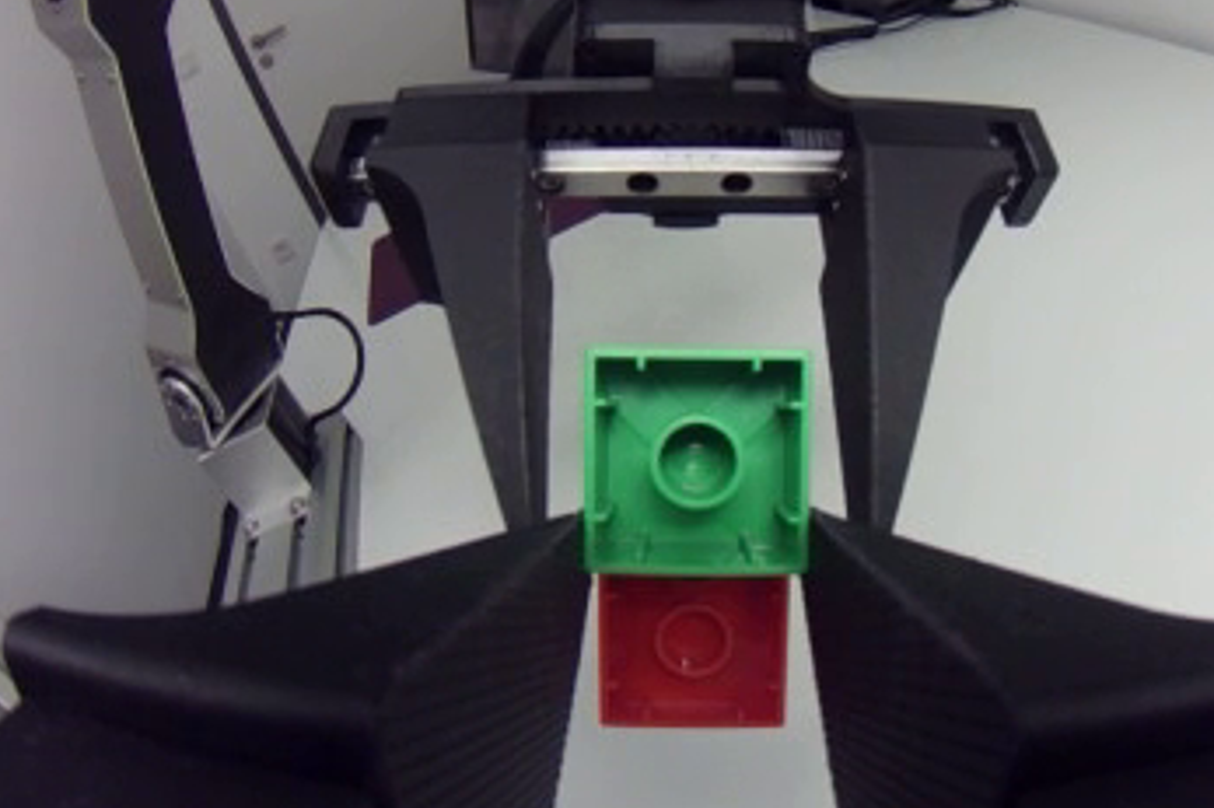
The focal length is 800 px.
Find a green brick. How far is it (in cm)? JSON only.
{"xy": [694, 414], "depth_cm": 10.9}
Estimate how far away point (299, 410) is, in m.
0.491
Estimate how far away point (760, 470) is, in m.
0.116
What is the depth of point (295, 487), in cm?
44.9
